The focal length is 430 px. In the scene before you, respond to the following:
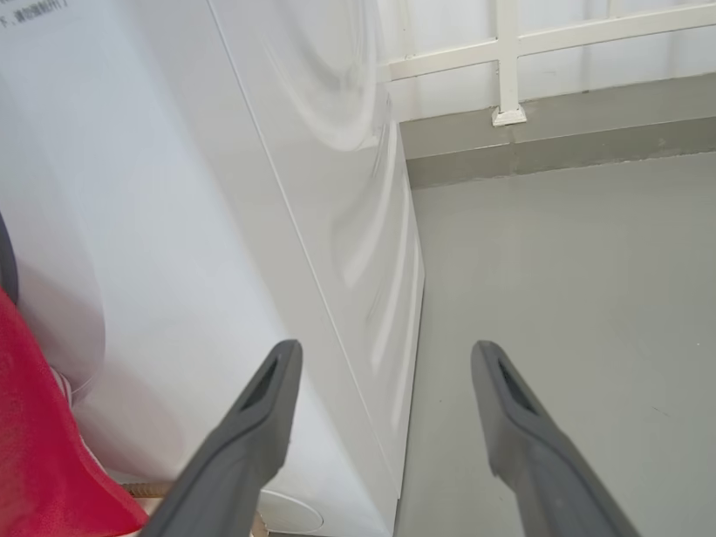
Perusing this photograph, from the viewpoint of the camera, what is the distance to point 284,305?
0.228m

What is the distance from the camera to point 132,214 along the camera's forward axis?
0.638ft

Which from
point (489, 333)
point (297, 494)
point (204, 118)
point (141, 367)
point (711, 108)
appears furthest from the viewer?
point (711, 108)

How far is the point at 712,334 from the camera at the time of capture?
0.523m

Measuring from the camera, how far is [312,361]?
0.829ft

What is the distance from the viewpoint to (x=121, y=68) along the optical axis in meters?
0.157

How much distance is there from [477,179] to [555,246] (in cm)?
32.4

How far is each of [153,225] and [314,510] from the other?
300 mm

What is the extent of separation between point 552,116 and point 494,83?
0.173 m

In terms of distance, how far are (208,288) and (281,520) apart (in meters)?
0.300

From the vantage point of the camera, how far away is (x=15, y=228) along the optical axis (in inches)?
9.51

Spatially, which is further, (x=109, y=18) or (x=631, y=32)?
(x=631, y=32)

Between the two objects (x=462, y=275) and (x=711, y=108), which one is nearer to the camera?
(x=462, y=275)

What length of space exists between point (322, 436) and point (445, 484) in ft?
0.796

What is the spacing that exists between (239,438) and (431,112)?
1218 mm

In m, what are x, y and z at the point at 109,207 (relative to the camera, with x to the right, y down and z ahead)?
(-0.109, -0.026, 0.194)

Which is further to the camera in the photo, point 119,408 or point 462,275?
point 462,275

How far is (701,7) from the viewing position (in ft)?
2.890

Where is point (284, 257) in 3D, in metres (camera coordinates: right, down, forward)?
(-0.040, -0.005, 0.234)

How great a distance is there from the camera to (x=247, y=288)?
21.0cm

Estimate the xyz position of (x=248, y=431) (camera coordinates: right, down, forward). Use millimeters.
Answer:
(-20, 29, 75)

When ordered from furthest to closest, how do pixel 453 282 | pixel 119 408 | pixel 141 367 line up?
pixel 453 282, pixel 119 408, pixel 141 367

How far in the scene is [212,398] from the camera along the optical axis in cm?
27.6
